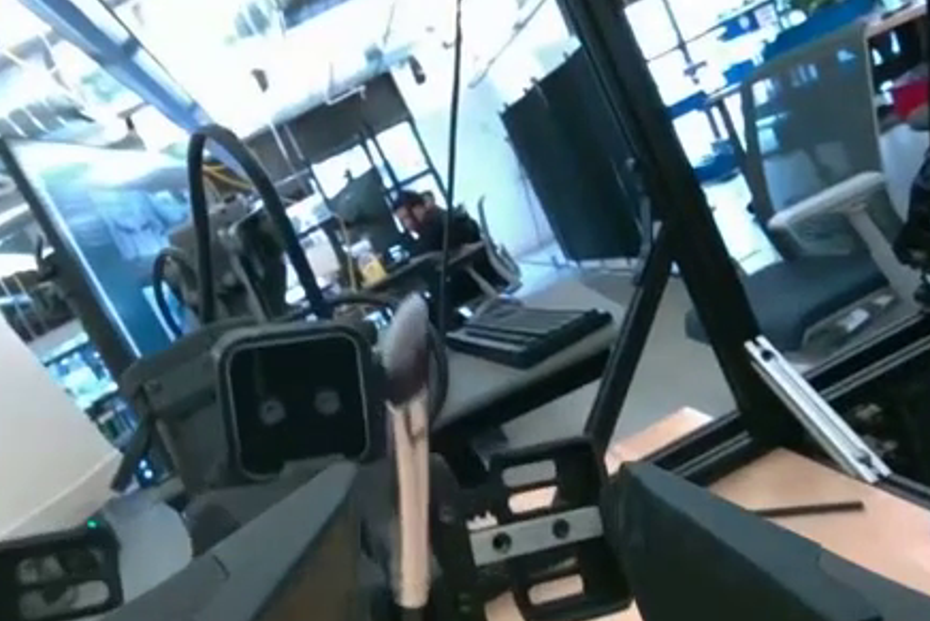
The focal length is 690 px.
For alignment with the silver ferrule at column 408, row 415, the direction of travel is left.
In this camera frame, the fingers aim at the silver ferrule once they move up.
